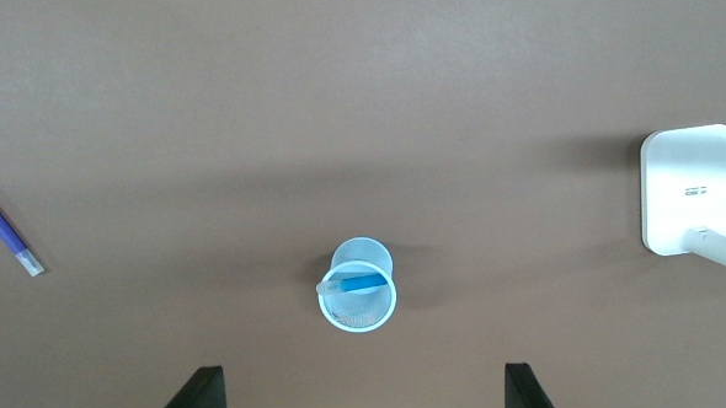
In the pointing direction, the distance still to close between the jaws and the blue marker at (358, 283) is 41.0 centimetres.
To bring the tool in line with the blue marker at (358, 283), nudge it left.
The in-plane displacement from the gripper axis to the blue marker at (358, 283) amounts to 3.2 centimetres left and 9.0 centimetres down.
